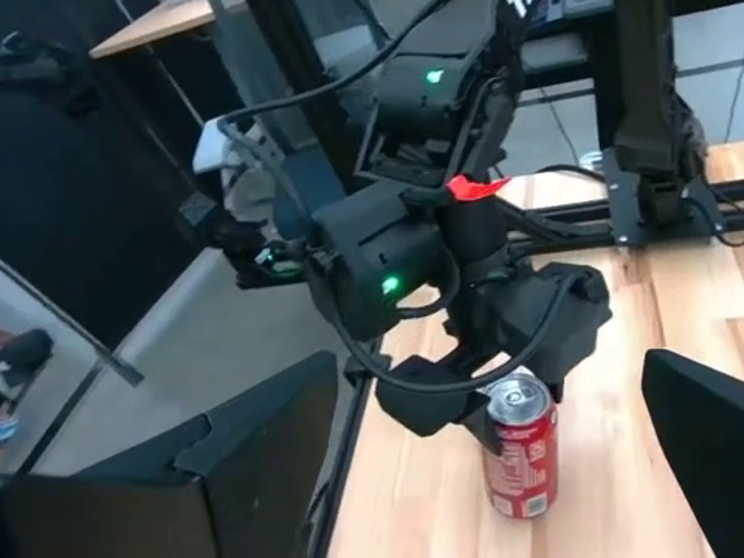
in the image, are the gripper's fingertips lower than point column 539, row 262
yes

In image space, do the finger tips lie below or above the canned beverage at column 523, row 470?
above

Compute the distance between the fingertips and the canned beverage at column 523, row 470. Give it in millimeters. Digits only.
320

